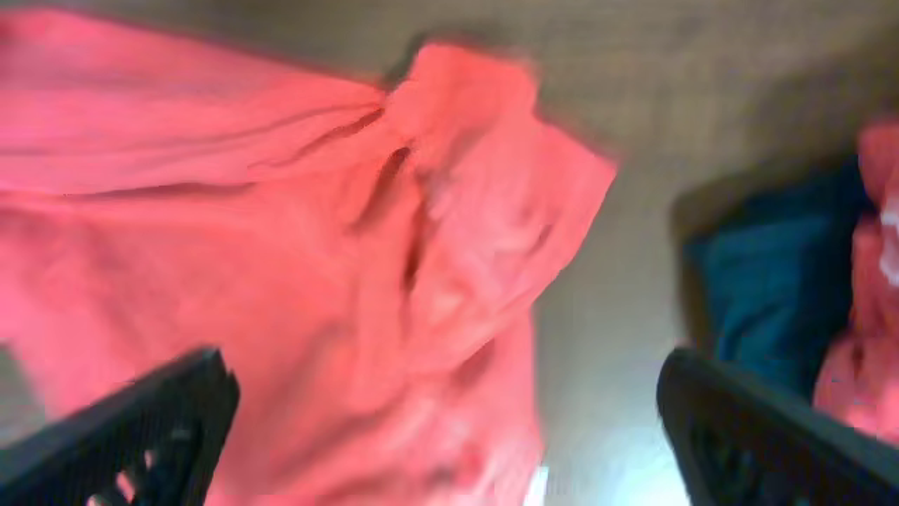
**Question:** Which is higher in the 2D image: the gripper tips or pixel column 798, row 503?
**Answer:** the gripper tips

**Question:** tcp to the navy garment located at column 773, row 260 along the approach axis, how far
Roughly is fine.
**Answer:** about 0.16 m

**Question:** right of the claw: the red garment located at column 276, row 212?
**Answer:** no

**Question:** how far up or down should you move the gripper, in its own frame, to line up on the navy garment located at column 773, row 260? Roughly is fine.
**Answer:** 0.04 m down

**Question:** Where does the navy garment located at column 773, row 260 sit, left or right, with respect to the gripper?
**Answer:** right

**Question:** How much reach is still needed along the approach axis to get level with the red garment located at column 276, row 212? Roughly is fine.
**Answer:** about 0.26 m

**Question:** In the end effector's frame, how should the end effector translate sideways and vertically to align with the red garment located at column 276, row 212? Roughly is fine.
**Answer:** 0.13 m left, 0.05 m down

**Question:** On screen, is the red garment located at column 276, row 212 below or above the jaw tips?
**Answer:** above

